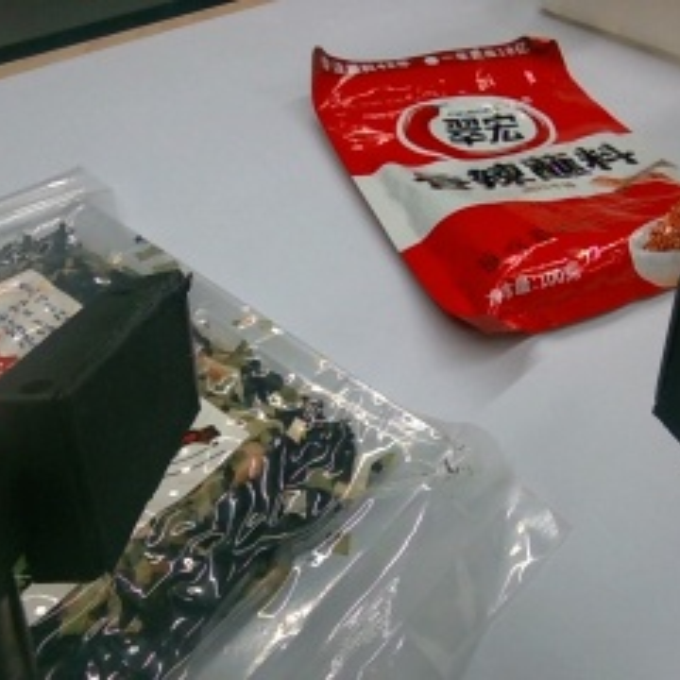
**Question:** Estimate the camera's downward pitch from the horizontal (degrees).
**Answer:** approx. 47°

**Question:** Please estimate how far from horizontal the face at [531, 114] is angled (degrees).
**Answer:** approx. 5°

